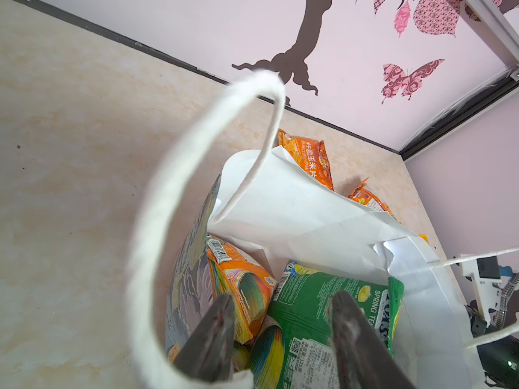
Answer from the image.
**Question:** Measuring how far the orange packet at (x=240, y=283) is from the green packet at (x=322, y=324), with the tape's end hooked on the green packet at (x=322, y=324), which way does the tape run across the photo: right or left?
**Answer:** left

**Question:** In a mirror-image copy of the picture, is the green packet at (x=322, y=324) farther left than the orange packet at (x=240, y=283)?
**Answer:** yes

